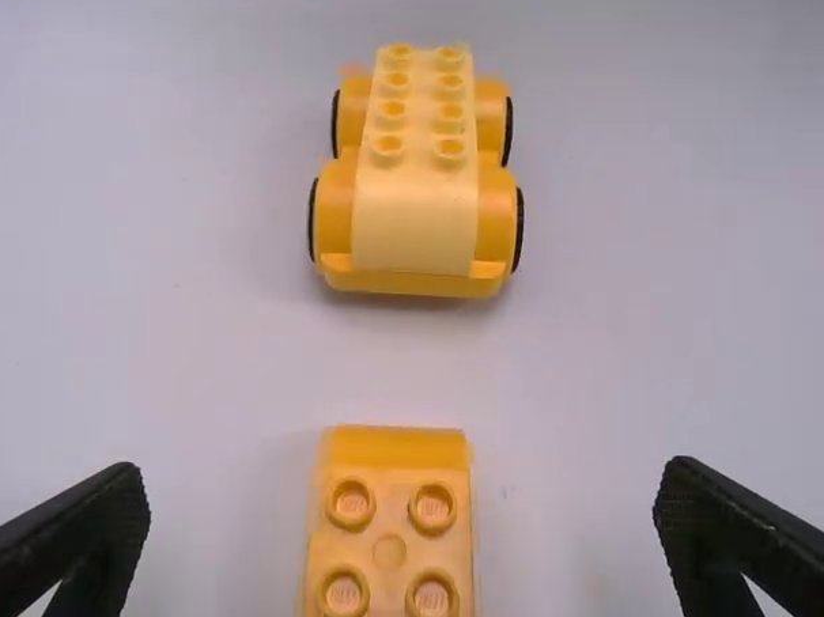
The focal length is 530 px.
Which of the car at (416, 175) or the studded block at (389, 544) would a wiper moving downward from the image's top border reach sooner?

the car

If a gradient fades the image to black at its bottom edge, which of the studded block at (389, 544) or the car at (416, 175) would be dimmed more?

the studded block

